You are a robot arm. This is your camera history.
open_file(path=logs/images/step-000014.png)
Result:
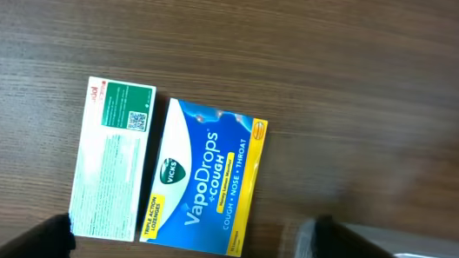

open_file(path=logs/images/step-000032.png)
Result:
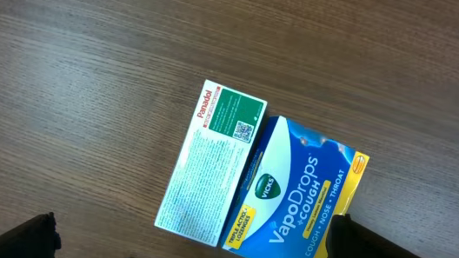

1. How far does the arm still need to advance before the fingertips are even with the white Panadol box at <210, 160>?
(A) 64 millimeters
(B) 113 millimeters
(B)
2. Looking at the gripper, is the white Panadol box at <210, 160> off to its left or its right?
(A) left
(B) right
(B)
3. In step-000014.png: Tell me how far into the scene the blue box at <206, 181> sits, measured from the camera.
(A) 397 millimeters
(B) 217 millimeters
(B)
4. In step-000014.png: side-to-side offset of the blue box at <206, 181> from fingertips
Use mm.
right: 11 millimeters
